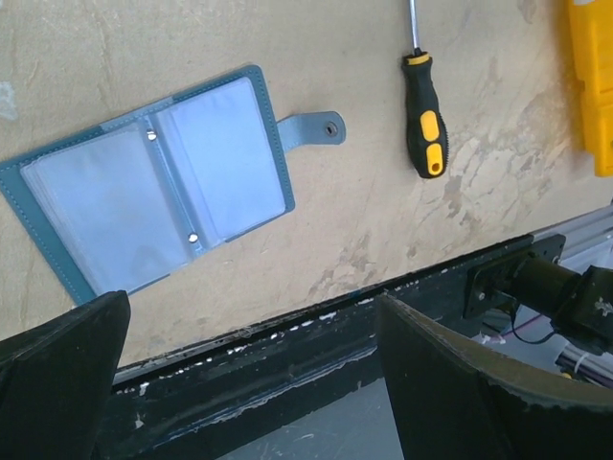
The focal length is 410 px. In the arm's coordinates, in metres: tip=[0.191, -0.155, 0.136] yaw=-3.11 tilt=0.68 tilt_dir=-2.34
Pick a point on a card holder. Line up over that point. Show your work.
Card holder: at (156, 186)
Spot straight below the gripper: (156, 207)
Gap right in the image ≈ 0.001 m
Gap up in the image ≈ 0.012 m
Image right, in the arm's axes = (cos(yaw), sin(yaw)) = (cos(-3.11), sin(-3.11)) = (-1.000, -0.032)
Image up, in the arm's axes = (-sin(yaw), cos(yaw)) = (0.032, -1.000)
Move = gap right · image right + gap up · image up = 0.001 · (-1.000, -0.032) + 0.012 · (0.032, -1.000) = (-0.001, -0.012) m
Goal = tip + move = (0.191, -0.155) + (-0.001, -0.012) = (0.190, -0.167) m
Distance to move = √((-0.001)² + (-0.012)²) = 0.012 m
Lined up to begin with (within 0.02 m)? 0.012 < 0.02, so yes
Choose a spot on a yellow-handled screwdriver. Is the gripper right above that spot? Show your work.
Yellow-handled screwdriver: at (427, 138)
Spot straight below the gripper: (156, 207)
Gap right in the image ≈ 0.214 m
Gap up in the image ≈ 0.026 m
Image right, in the arm's axes = (cos(yaw), sin(yaw)) = (cos(-3.11), sin(-3.11)) = (-1.000, -0.032)
Image up, in the arm's axes = (-sin(yaw), cos(yaw)) = (0.032, -1.000)
Move = gap right · image right + gap up · image up = 0.214 · (-1.000, -0.032) + 0.026 · (0.032, -1.000) = (-0.213, -0.033) m
Goal = tip + move = (0.191, -0.155) + (-0.213, -0.033) = (-0.022, -0.188) m
Distance to move = √((-0.213)² + (-0.033)²) = 0.216 m
Lined up (within 0.02 m)? 0.216 ≥ 0.02, so no
